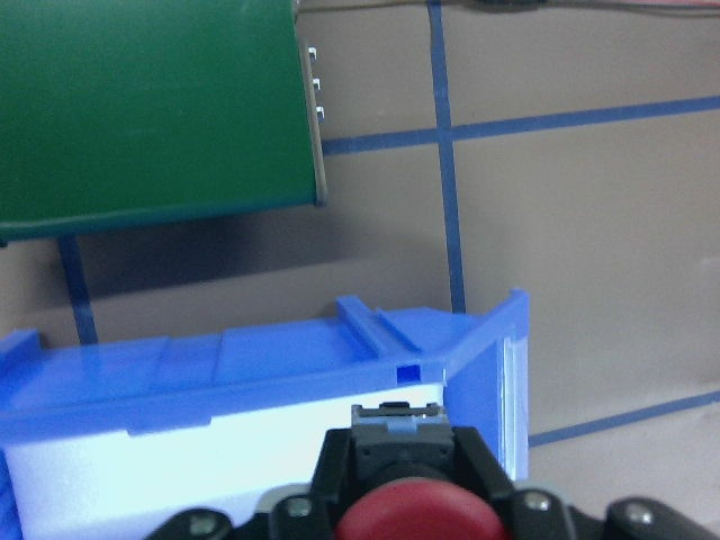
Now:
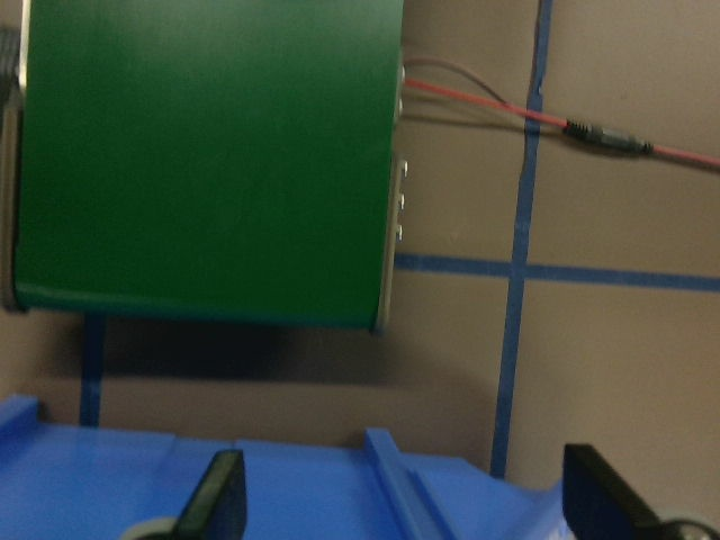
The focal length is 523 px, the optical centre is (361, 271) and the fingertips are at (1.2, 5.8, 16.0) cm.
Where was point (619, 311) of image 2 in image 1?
[542, 153]
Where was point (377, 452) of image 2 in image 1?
[346, 309]
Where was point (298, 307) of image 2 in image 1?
[244, 196]
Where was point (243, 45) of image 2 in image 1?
out of view
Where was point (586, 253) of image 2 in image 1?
[504, 107]
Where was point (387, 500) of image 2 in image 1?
[360, 341]
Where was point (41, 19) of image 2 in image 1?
out of view
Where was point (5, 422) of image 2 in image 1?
[7, 350]
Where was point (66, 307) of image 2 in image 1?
[41, 236]
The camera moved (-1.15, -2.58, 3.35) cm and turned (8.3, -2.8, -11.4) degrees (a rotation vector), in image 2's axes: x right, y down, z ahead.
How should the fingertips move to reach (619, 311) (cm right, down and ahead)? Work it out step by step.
Match in image 1: (542, 153)
Lens distortion: small
Corrected for the turn = (542, 153) rotated by (-8.3, 2.8, 11.4) degrees = (580, 269)
Parallax in y = 269 − 311 = -42 px
Pixels from centre = 269 − 271 = -2 px
Depth = (focal length × move down − pixels from centre × move ahead) / parallax = (523 × (-2.58) − (-2) × 3.35) / (-42) = (-1349.34 − (-6.7)) / (-42) = -1342.64 / (-42) = 32.0 cm
Right of the camera = (x − centre x) × depth / focal length = (619 − 361) × 32.0 / 523 = 15.8 cm
Down from the camera = (y − centre y) × depth / focal length = (311 − 271) × 32.0 / 523 = 2.4 cm
From the fingertips = (right, down, depth) − fingertips = (15.8, 2.4, 32.0) − (1.2, 5.8, 16.0) = (14.6, -3.4, 16.0) cm
Between the fingers? no
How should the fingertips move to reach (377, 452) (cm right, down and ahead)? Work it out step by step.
Match in image 1: (346, 309)
Lens distortion: small
Corrected for the turn = (346, 309) rotated by (-8.3, 2.8, 11.4) degrees = (356, 385)
Parallax in y = 385 − 452 = -67 px
Pixels from centre = 385 − 271 = 114 px
Depth = (focal length × move down − pixels from centre × move ahead) / parallax = (523 × (-2.58) − 114 × 3.35) / (-67) = (-1349.34 − 381.9) / (-67) = -1731.24 / (-67) = 25.8 cm
Right of the camera = (x − centre x) × depth / focal length = (377 − 361) × 25.8 / 523 = 0.8 cm
Down from the camera = (y − centre y) × depth / focal length = (452 − 271) × 25.8 / 523 = 8.9 cm
From the fingertips = (right, down, depth) − fingertips = (0.8, 8.9, 25.8) − (1.2, 5.8, 16.0) = (-0.4, 3.1, 9.8) cm
Between the fingers? no
